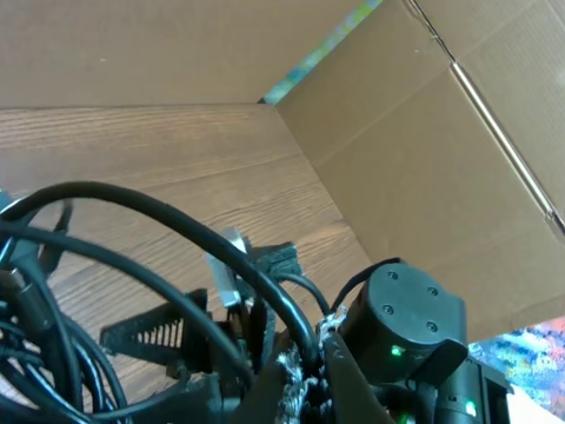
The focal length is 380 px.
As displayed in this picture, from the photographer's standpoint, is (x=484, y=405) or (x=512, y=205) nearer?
(x=484, y=405)

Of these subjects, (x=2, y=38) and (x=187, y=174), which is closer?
(x=2, y=38)

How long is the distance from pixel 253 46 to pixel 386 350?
711 mm

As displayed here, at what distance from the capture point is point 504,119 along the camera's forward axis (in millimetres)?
759

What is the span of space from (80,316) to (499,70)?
0.85 meters

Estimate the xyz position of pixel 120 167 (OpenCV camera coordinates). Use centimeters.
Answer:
(-26.8, -7.4, 66.4)

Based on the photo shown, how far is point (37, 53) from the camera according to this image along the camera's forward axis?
53.4 centimetres

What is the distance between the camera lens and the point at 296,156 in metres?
1.04

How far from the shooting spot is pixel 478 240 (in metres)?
0.86

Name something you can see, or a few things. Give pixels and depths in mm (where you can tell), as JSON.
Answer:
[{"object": "cables", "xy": [151, 279]}, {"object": "cardboard wall", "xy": [446, 153], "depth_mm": 848}]

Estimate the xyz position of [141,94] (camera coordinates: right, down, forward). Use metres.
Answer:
(-0.259, -0.217, 0.734)

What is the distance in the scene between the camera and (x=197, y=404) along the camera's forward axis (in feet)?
0.63

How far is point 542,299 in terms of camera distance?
812 millimetres

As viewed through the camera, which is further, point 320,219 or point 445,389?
point 320,219

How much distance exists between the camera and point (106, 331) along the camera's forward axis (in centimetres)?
29.2

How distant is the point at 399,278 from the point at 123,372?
428 millimetres

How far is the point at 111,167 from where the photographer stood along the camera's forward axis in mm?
652

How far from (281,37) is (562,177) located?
0.65 m
